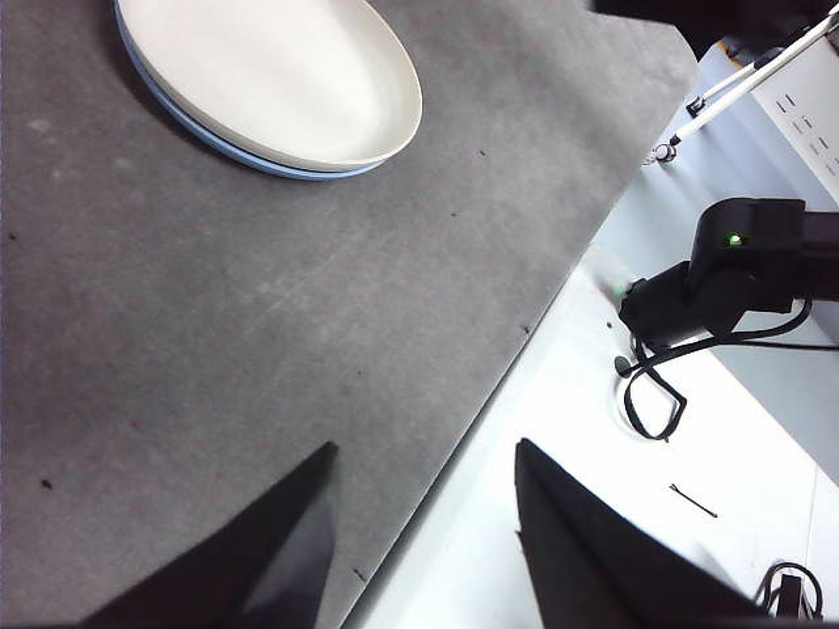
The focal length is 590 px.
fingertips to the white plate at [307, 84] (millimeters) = 372
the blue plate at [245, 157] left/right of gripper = left
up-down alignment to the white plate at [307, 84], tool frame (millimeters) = up by 76
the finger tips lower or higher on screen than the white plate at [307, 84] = lower
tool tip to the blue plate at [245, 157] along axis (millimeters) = 269
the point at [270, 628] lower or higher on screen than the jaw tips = lower
